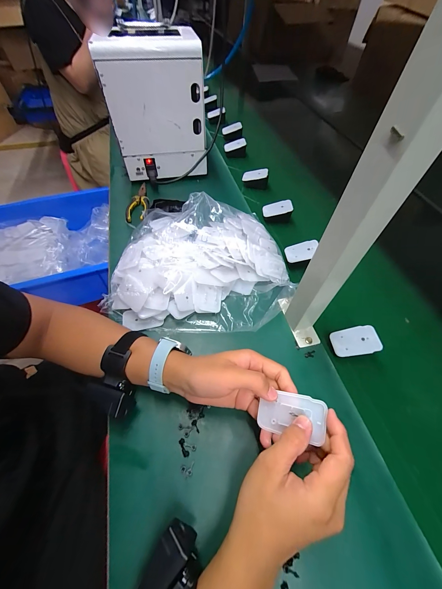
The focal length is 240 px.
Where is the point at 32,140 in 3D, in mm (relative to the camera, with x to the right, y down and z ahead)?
(-1567, -1283, 1998)

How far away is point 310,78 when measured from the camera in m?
1.219

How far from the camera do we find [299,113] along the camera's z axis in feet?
5.721

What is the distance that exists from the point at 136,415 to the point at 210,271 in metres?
0.259

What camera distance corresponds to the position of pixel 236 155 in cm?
77.7

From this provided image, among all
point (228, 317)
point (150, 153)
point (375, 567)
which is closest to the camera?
point (375, 567)

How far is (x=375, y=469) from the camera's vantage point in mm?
311

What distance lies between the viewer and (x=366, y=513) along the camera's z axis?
28.8 centimetres

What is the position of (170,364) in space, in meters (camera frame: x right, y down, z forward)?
(-0.063, 0.087, 0.299)

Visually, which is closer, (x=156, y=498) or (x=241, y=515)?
(x=241, y=515)

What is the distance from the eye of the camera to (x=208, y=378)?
0.262m

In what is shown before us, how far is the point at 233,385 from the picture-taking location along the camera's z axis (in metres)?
0.255

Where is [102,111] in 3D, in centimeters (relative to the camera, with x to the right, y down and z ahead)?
(-52.5, -81.5, 106.9)

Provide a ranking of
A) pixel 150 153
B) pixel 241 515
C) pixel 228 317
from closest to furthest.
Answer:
pixel 241 515
pixel 228 317
pixel 150 153

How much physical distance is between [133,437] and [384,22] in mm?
2104

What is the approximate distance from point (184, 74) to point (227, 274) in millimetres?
427

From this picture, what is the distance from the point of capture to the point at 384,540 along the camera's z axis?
0.273 m

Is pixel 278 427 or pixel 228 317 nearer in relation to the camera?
pixel 278 427

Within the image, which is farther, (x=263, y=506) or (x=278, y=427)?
(x=278, y=427)

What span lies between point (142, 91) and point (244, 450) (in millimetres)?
693

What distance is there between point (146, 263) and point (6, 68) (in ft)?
7.208

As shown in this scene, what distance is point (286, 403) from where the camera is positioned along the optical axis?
260mm

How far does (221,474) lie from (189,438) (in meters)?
0.057
